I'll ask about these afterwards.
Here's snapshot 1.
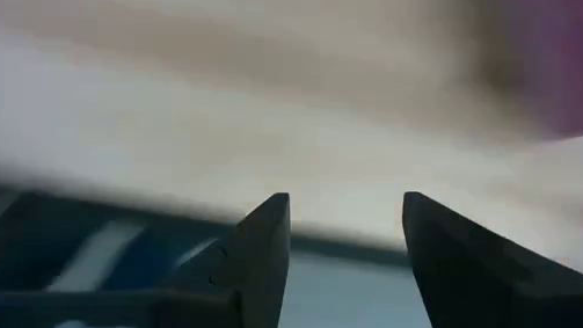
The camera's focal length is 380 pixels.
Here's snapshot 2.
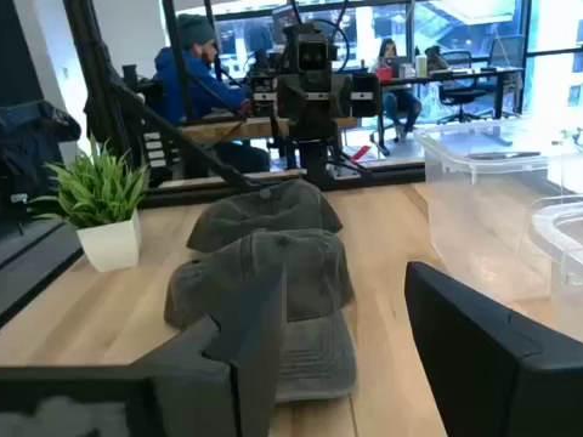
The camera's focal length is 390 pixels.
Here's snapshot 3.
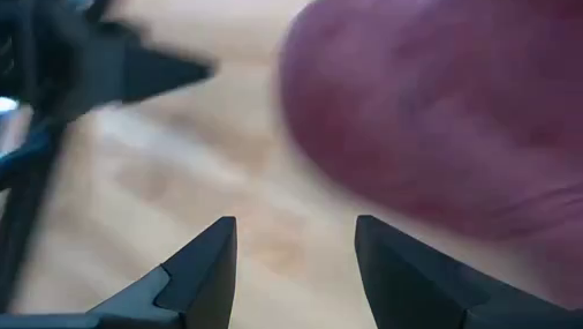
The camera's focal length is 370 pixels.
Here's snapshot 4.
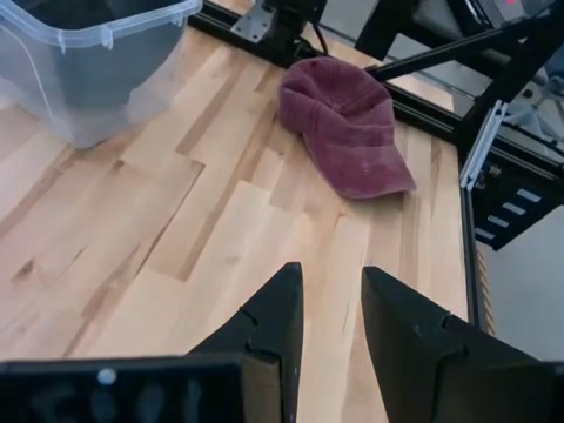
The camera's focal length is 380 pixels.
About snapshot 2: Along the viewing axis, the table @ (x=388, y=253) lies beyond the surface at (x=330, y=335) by 17 centimeters.
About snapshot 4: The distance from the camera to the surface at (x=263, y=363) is 5 centimeters.
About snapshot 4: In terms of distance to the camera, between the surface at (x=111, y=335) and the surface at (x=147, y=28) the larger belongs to the surface at (x=147, y=28).
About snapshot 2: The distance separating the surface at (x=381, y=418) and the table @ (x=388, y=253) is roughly 25 centimeters.
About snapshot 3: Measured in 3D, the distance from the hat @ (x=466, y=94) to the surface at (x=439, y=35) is 4 centimeters.
